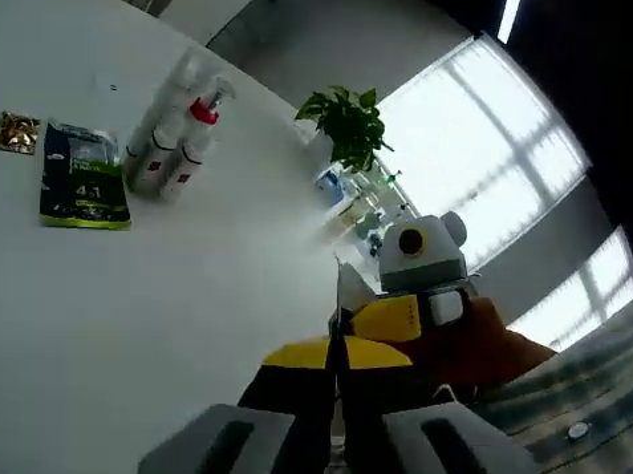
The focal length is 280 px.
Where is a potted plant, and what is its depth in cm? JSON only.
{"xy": [348, 125], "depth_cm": 103.2}
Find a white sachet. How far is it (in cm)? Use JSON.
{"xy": [344, 295], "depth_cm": 13.1}
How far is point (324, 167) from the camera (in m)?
1.093
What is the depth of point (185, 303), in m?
0.267
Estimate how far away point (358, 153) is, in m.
1.080
